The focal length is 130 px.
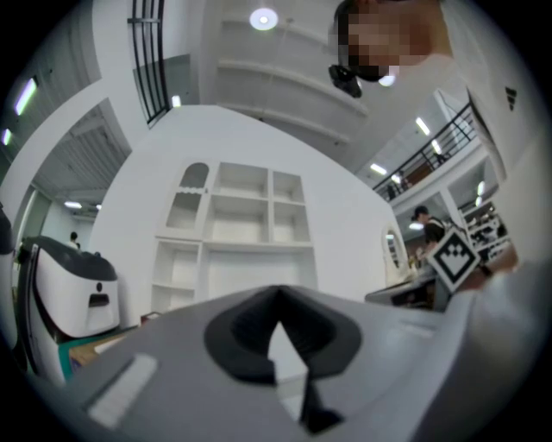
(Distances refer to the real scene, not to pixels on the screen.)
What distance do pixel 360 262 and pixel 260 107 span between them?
16.735 ft

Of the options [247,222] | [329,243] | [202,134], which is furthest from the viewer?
[202,134]

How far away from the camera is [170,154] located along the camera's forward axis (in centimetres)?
101.7

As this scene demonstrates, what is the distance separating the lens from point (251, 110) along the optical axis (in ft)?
11.548

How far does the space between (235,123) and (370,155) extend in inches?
214.87

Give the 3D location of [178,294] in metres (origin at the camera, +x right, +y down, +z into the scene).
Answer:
(-0.639, 0.479, 0.663)

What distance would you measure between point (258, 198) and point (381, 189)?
5.773 m

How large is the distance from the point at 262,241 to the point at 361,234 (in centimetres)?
114.3

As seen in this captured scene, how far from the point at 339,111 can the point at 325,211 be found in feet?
16.264

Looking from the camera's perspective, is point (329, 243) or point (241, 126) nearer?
point (329, 243)

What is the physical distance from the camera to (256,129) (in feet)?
5.109

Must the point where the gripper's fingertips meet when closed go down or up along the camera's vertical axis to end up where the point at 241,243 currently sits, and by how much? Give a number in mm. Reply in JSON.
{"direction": "down", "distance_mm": 71}

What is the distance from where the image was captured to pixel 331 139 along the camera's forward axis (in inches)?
177.75

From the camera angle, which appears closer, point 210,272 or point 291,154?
point 210,272

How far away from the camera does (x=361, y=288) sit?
1055mm

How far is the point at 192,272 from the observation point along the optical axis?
2.450ft

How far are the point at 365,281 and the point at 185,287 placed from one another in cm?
149.2

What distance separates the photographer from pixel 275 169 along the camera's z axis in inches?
39.69

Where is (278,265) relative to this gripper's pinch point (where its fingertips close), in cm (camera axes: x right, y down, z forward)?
(0.3, 27.6, 83.4)

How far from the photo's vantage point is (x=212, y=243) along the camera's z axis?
2.204ft

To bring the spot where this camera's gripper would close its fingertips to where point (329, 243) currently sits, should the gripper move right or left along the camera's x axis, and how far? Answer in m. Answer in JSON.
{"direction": "right", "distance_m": 0.470}

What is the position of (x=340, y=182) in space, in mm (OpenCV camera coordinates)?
(842, -519, 1584)

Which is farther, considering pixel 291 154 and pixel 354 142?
pixel 354 142

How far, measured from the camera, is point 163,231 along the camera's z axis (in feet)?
1.911

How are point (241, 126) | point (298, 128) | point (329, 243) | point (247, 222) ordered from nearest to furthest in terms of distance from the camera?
1. point (247, 222)
2. point (329, 243)
3. point (241, 126)
4. point (298, 128)

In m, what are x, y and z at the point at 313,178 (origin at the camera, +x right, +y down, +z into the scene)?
(0.427, -0.504, 1.433)

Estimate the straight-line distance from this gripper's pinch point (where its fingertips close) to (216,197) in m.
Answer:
0.822
